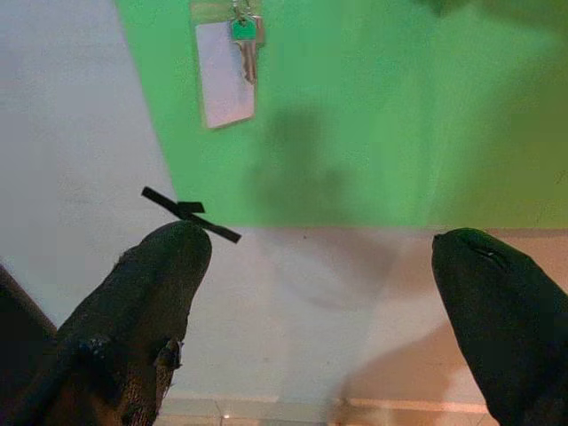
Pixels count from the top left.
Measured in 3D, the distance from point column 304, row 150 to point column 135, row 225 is 0.24 m.
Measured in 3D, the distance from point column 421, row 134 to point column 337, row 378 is 0.57 m.
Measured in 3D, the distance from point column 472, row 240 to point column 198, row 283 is 0.07 m.
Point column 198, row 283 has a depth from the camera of 0.10 m.
